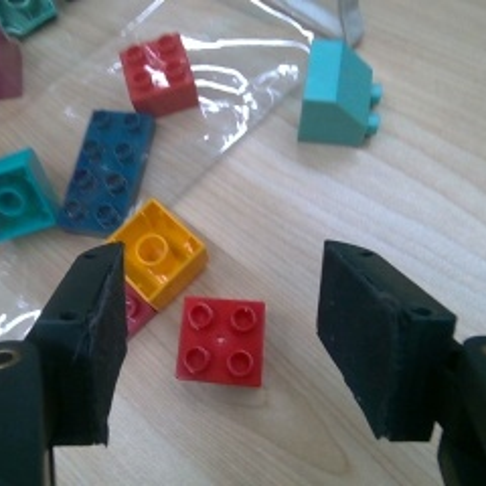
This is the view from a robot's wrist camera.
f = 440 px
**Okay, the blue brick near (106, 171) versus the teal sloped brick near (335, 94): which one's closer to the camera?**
That's the teal sloped brick.

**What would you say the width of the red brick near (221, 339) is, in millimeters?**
About 31 mm across.

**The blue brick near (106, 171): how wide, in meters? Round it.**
Maybe 0.03 m.

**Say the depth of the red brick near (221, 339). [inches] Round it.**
The camera is 6 in from the red brick near (221, 339).

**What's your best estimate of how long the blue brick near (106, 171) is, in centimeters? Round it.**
It's 6 cm long.

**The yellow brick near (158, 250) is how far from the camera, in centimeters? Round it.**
About 18 cm from the camera.

